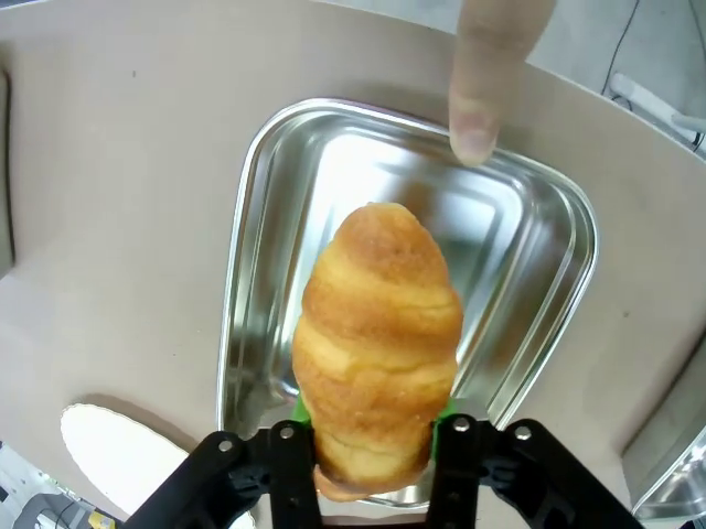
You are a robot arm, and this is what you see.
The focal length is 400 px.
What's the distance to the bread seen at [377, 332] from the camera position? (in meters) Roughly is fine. 0.10
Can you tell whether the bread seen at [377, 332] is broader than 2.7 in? no
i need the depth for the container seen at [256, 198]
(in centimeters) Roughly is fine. 14
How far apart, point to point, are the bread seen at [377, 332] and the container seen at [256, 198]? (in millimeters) 70
